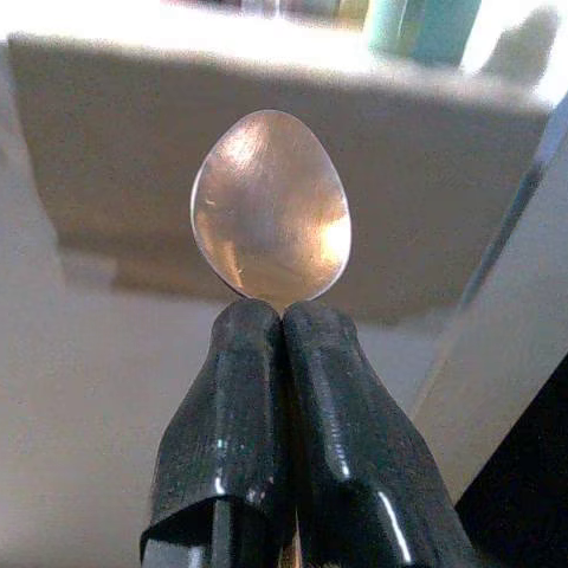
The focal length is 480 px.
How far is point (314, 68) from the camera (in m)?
0.258
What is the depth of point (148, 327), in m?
0.387
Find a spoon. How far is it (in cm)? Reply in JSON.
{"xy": [271, 221], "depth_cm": 12.9}
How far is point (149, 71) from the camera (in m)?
0.262
